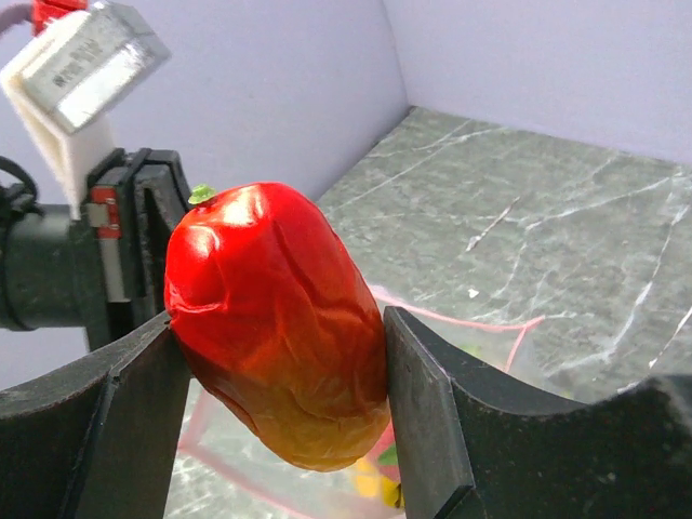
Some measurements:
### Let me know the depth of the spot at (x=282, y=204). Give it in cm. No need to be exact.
11 centimeters

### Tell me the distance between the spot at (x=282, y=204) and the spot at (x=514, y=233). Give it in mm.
530 millimeters

